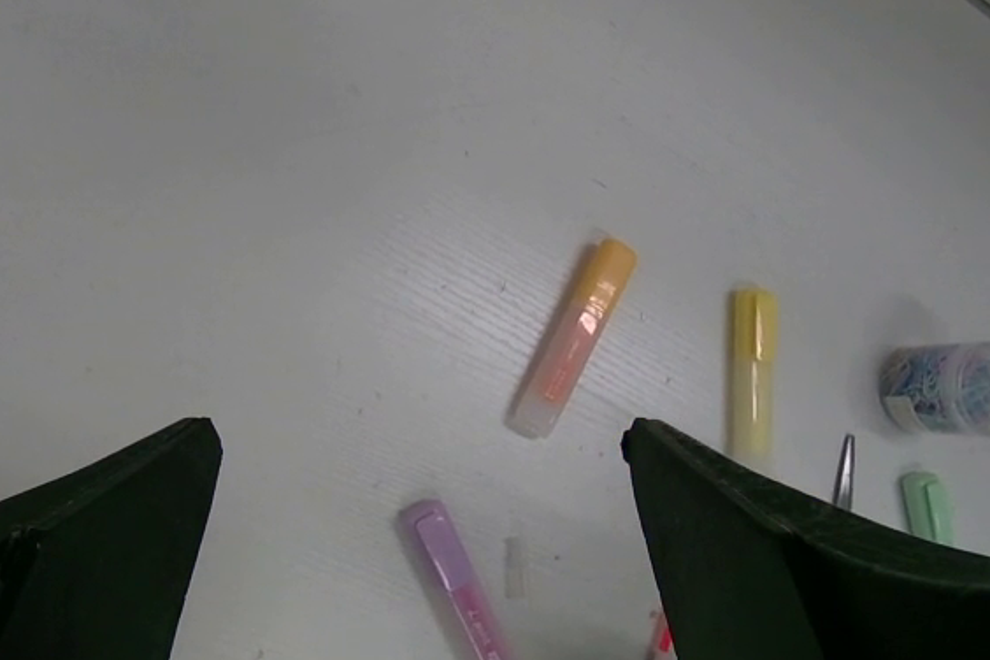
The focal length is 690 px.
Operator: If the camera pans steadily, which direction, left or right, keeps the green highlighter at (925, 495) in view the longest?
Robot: Right
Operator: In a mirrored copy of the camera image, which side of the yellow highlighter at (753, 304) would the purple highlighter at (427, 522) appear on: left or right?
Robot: Right
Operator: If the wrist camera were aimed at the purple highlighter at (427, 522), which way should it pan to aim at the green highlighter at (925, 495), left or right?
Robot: Right
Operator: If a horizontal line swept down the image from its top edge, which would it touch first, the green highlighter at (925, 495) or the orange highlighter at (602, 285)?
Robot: The orange highlighter
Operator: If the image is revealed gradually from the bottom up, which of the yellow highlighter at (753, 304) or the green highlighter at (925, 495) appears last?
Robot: The yellow highlighter
